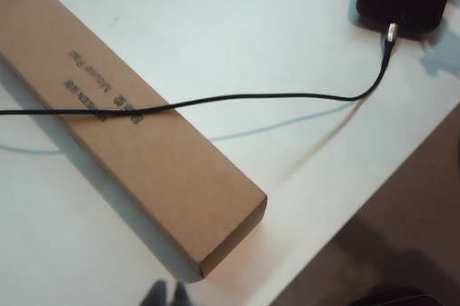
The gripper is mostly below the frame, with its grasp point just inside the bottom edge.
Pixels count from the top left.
In which direction and by how much should the end effector translate sideways to align with the plug at (391,34)? Roughly is fine.
Right 18 cm.
How deep is the plug at (391,34) relative to the fingertips, in the gripper's pointing direction? Roughly is fine.
Roughly 33 cm.
